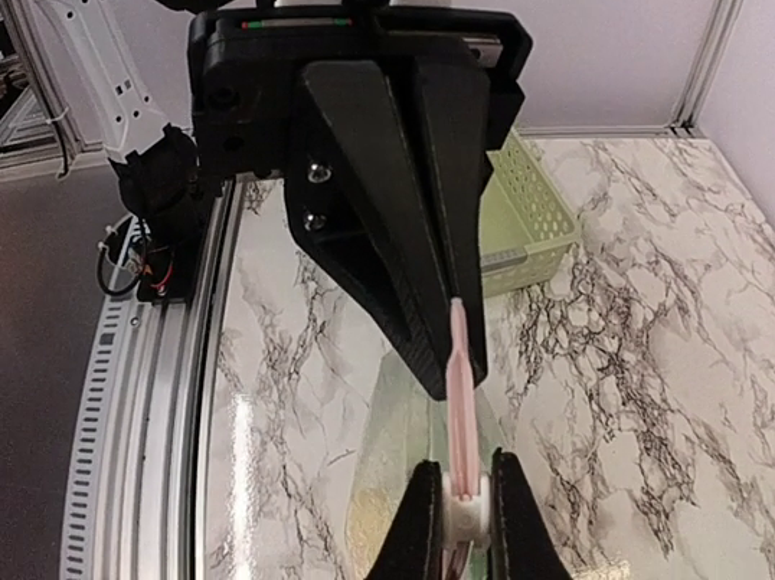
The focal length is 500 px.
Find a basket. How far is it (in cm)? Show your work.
Position in the image: (529, 228)
Opposite edges: (524, 143), (531, 284)
Span in pixels = √((531 - 524)² + (284 - 143)²) = 141 px
Physical span ≈ 15.7 cm
Distance from the camera = focal length × physical span / span in pixels = 500 × 15.7 / 141 = 55.7 cm
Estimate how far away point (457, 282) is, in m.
0.106
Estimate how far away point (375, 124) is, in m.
0.108
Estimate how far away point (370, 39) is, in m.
0.118
